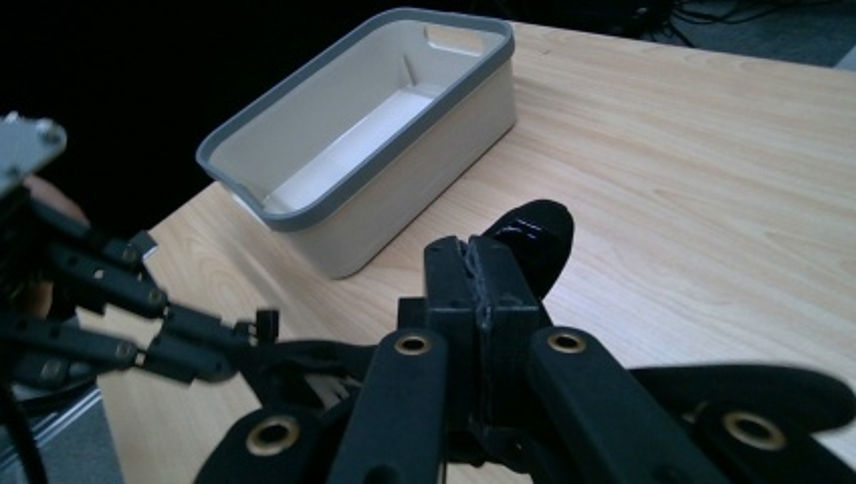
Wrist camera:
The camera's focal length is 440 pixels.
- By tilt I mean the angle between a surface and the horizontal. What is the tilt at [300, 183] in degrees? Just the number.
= 3
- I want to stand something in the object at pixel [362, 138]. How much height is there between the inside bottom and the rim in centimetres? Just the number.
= 8.6
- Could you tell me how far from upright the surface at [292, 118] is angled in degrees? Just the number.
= 3
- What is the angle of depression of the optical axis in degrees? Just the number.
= 48
